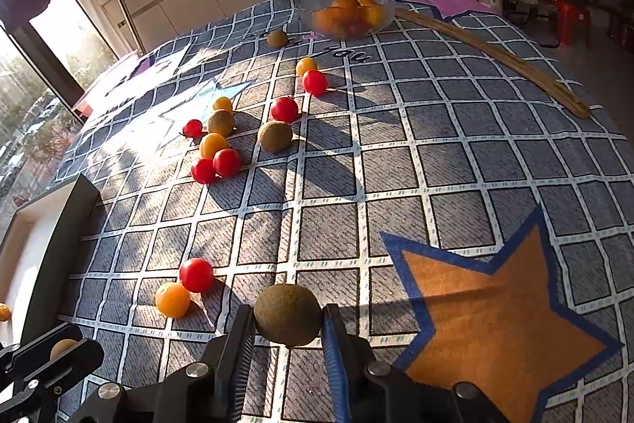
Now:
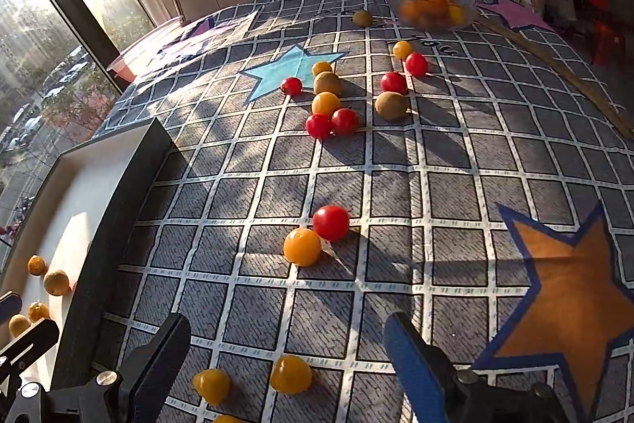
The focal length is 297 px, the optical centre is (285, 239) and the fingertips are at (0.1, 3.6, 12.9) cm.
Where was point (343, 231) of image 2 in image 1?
[204, 283]
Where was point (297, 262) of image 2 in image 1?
[169, 314]
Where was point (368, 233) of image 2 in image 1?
[231, 282]
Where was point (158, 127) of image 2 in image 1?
[85, 183]
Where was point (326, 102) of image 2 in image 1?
[211, 144]
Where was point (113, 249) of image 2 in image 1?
[49, 302]
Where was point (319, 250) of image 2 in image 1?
[188, 302]
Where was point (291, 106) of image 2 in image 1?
[190, 149]
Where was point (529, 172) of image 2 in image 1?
[435, 185]
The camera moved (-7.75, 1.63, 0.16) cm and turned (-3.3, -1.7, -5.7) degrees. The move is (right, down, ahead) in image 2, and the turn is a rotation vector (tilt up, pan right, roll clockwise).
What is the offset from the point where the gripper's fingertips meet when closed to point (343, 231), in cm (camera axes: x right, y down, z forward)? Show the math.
In image 1: (204, 283)
Lens distortion: small
With the camera's turn undone = (204, 283) rotated by (3.3, 1.7, 5.7) degrees = (211, 258)
Parallax in x = 211 - 343 = -132 px
Pixels from centre = 211 - 285 = -74 px
Depth = (focal length * move right - pixels from centre * move ahead) / parallax = (297 * (-7.75) - (-74) * 0.16) / (-132) = (-2301.75 - (-11.84)) / (-132) = -2289.91 / (-132) = 17.3 cm
Right of the camera = (x - centre x) * depth / focal length = (343 - 285) * 17.3 / 297 = 3.4 cm
Down from the camera = (y - centre y) * depth / focal length = (231 - 239) * 17.3 / 297 = -0.5 cm
From the fingertips = (right, down, depth) - fingertips = (3.4, -0.5, 17.3) - (0.1, 3.6, 12.9) = (3.3, -4.1, 4.4) cm
Would the fingertips close on that exact spot? no
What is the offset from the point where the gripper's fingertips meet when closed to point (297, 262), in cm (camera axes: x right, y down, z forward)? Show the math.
In image 1: (169, 314)
Lens distortion: too large to triangulate
Depth ~ 17.0 cm
Right of the camera = (x - centre x) * depth / focal length = (297 - 285) * 17.0 / 297 = 0.7 cm
Down from the camera = (y - centre y) * depth / focal length = (262 - 239) * 17.0 / 297 = 1.3 cm
From the fingertips = (right, down, depth) - fingertips = (0.7, 1.3, 17.0) - (0.1, 3.6, 12.9) = (0.6, -2.3, 4.1) cm
Would the fingertips close on that exact spot? no
